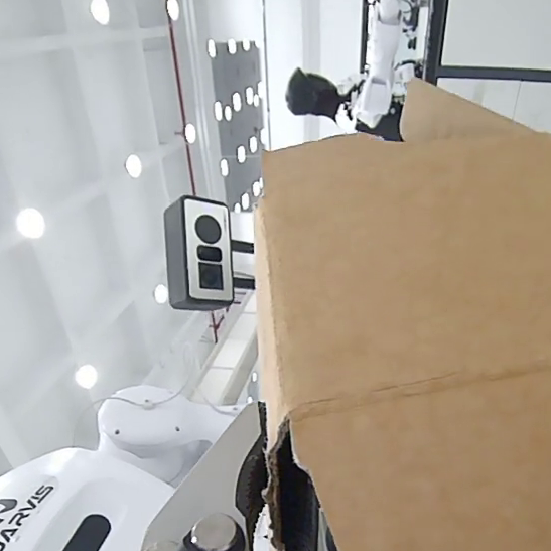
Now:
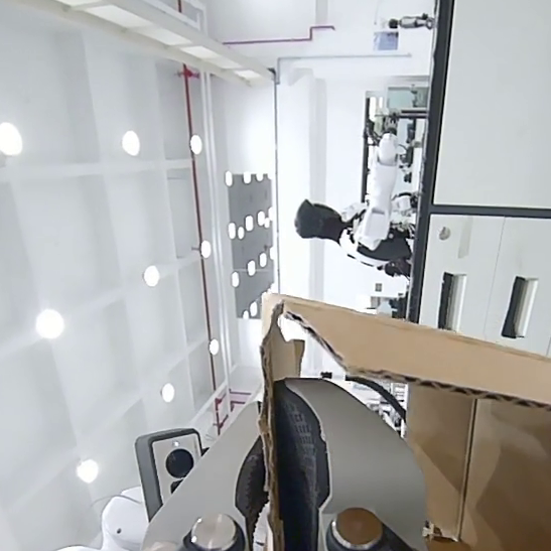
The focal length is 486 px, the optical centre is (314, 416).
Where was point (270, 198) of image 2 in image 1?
[259, 71]
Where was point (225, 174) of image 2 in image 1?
[207, 44]
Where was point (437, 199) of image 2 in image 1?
[445, 62]
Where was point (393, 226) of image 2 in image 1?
[395, 99]
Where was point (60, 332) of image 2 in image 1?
[43, 232]
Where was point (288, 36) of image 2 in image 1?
out of view
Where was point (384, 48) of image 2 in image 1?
out of view
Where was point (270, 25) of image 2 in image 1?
out of view
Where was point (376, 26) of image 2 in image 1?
out of view
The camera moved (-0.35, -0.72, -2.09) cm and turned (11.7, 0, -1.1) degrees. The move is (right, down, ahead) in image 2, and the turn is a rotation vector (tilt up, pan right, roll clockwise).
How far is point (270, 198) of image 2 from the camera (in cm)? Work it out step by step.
In image 1: (259, 71)
Lens distortion: too large to triangulate
Estimated depth ≈ 758.4 cm
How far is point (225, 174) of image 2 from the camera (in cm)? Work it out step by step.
In image 1: (207, 44)
Lens distortion: too large to triangulate
Estimated depth ≈ 734.6 cm
